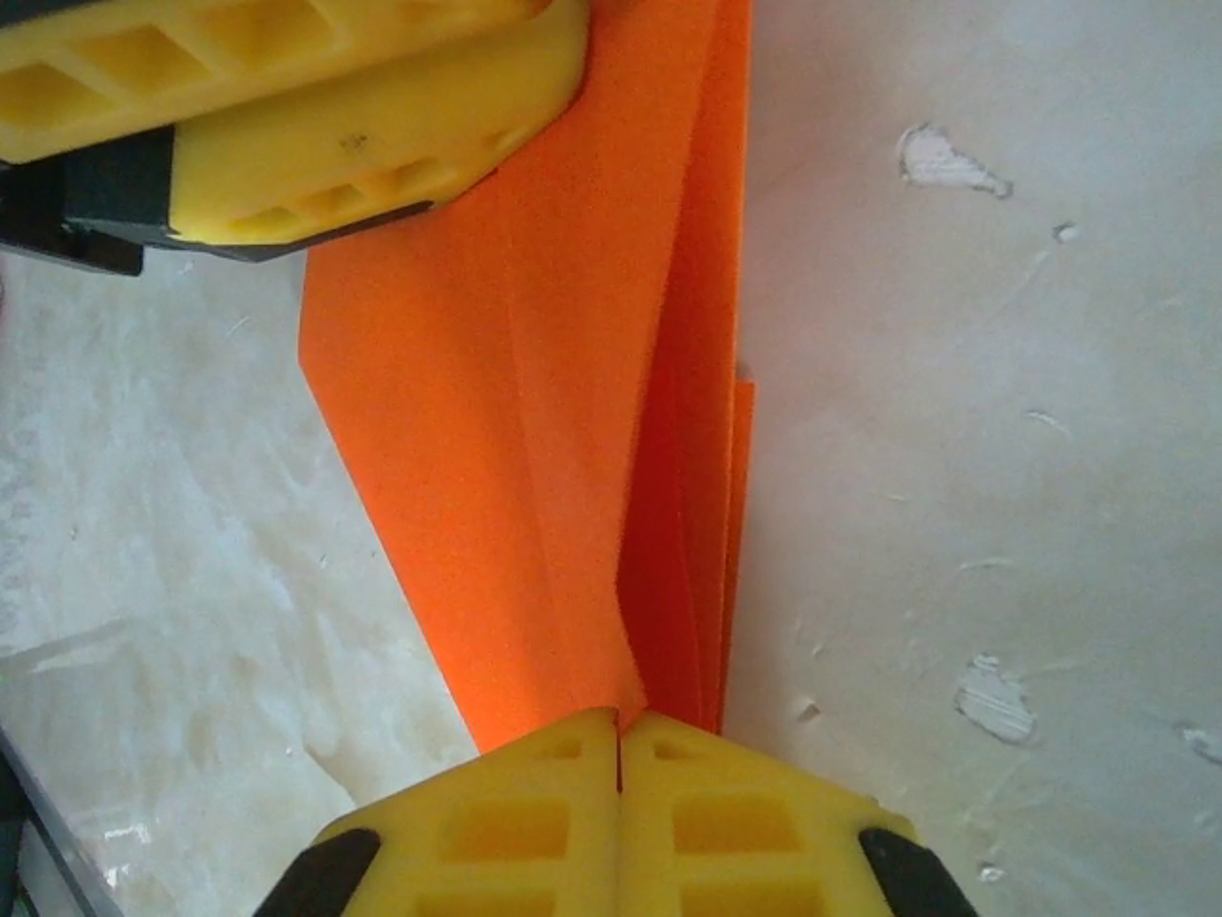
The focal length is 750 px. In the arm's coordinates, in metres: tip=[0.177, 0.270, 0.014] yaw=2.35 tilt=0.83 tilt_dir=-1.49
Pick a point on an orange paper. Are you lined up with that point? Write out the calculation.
Orange paper: at (489, 339)
Spot straight below the gripper: (648, 737)
Gap right in the image: about -0.029 m
Gap up in the image: about 0.056 m
Image right, in the arm's axes = (cos(yaw), sin(yaw)) = (cos(2.35), sin(2.35)) = (-0.703, 0.711)
Image up, in the arm's axes = (-sin(yaw), cos(yaw)) = (-0.711, -0.703)
Move = gap right * image right + gap up * image up = -0.029 * (-0.703, 0.711) + 0.056 * (-0.711, -0.703) = (-0.019, -0.060) m
New position = tip + move = (0.177, 0.270) + (-0.019, -0.060) = (0.158, 0.210) m
Distance to move = sqrt((-0.019)^2 + (-0.060)^2) = 0.063 m
Lined up (within 0.02 m)? 0.063 >= 0.02, so no
